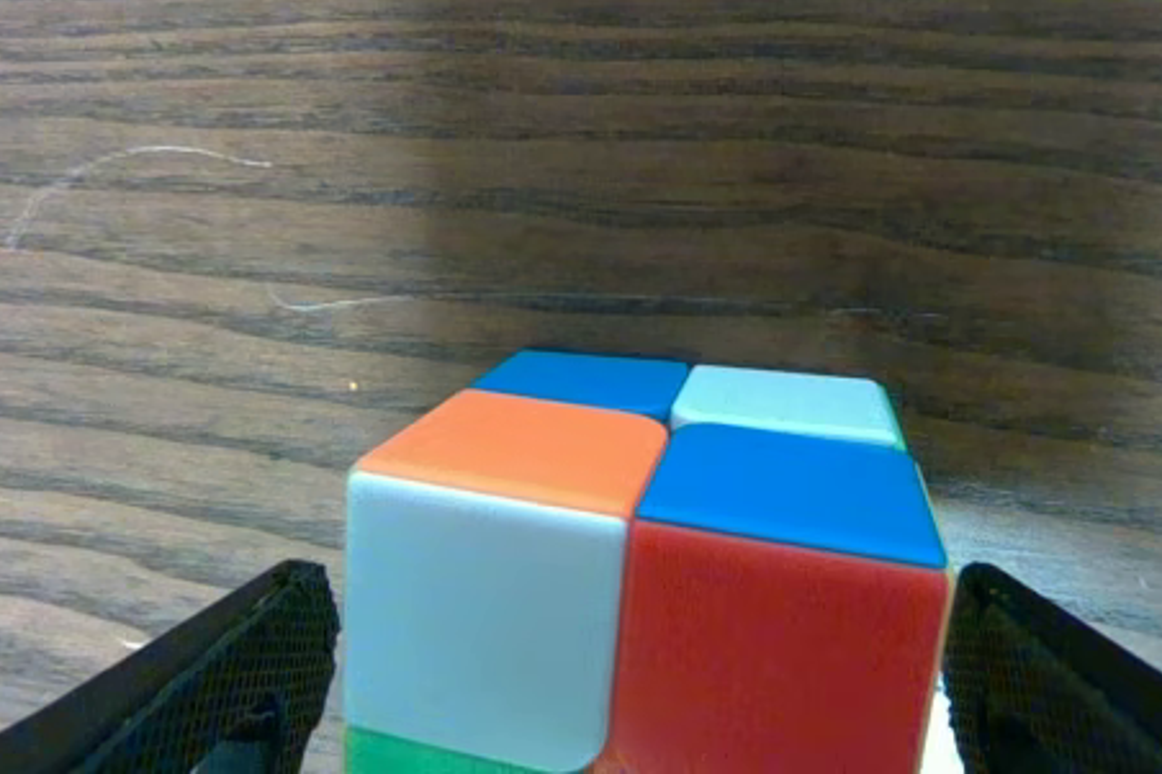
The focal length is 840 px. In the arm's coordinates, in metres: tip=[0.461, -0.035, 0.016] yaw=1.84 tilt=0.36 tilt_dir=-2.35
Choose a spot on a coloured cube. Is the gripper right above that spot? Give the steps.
Coloured cube: at (651, 597)
Spot straight below the gripper: (617, 608)
Error right in the image ≈ 0.008 m
Error up in the image ≈ 0.015 m
Image right, in the arm's axes = (cos(yaw), sin(yaw)) = (cos(1.84), sin(1.84)) = (-0.266, 0.964)
Image up, in the arm's axes = (-sin(yaw), cos(yaw)) = (-0.964, -0.266)
Move = error right × image right + error up × image up = 0.008 × (-0.266, 0.964) + 0.015 × (-0.964, -0.266) = (-0.017, 0.004) m
Target = tip + move = (0.461, -0.035) + (-0.017, 0.004) = (0.444, -0.031) m
Length of the move = √((-0.017)² + 0.004²) = 0.017 m
Lined up (within 0.02 m)? 0.017 < 0.02, so yes
